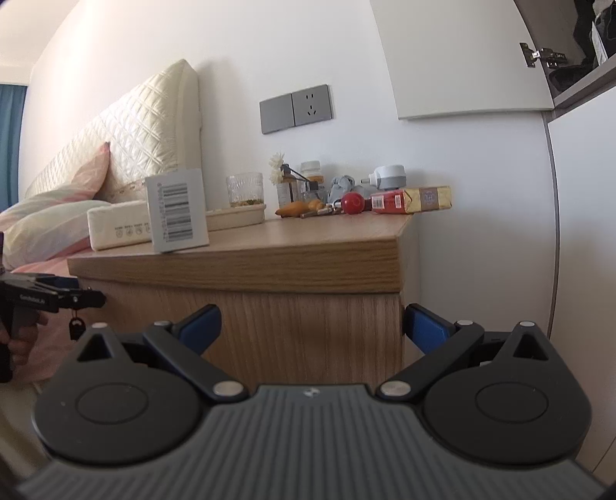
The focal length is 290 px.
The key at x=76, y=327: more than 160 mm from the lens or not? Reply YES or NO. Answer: YES.
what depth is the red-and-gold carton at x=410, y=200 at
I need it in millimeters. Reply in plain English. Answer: From the lens, the red-and-gold carton at x=410, y=200 is about 234 mm away.
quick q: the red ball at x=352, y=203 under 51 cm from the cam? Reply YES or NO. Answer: YES.
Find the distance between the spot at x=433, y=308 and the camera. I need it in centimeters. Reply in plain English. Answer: Looking through the camera, the spot at x=433, y=308 is about 55.3 cm away.
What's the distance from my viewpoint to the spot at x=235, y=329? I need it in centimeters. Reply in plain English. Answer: Relative to the camera, the spot at x=235, y=329 sits at a depth of 16.7 cm.
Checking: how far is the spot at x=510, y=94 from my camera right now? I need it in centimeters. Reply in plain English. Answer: The spot at x=510, y=94 is at a depth of 40.4 cm.
